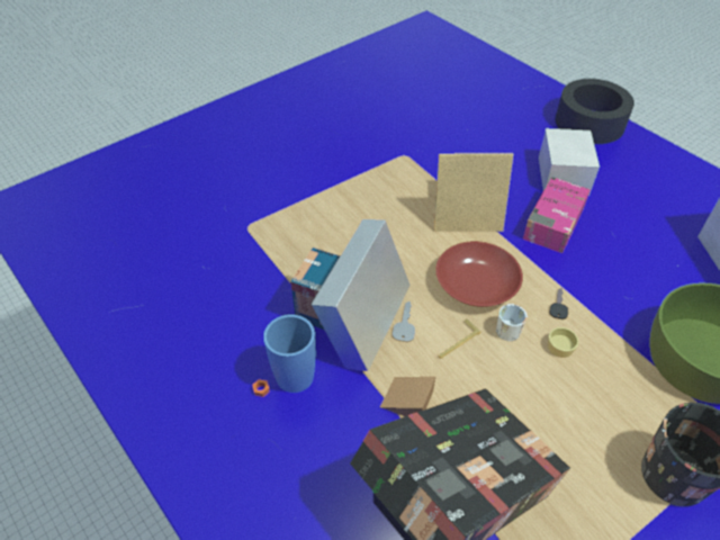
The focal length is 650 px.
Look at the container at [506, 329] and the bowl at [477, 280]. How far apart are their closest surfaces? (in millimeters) about 10mm
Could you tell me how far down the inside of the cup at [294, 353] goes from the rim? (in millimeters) about 72mm
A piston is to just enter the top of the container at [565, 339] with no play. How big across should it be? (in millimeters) about 30mm
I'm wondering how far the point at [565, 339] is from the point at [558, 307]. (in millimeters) about 47mm
